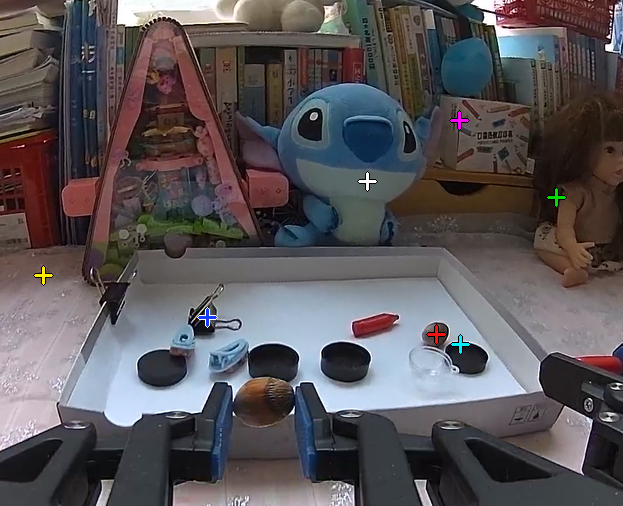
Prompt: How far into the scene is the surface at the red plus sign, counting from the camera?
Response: I'd estimate 34 cm.

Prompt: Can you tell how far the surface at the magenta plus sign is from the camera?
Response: Looks like 55 cm.

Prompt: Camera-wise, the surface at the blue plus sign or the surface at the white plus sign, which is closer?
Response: That would be the surface at the blue plus sign.

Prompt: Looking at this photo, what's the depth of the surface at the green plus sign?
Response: I'd estimate 54 cm.

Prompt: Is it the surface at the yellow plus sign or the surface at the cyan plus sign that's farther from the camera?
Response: the surface at the yellow plus sign

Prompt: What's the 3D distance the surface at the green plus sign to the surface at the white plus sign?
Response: Estimated: 29 cm.

